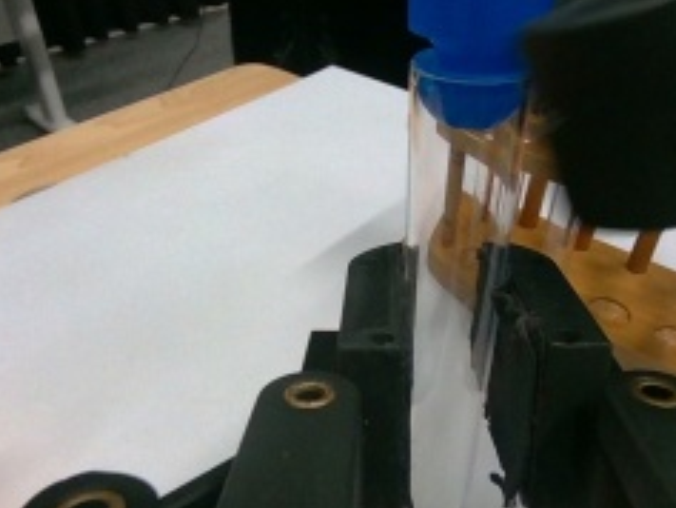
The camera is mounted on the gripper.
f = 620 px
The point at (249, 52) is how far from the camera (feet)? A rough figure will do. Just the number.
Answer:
5
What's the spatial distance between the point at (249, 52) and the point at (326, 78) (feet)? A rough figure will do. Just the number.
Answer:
3
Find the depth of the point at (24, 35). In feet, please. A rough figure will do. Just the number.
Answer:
5
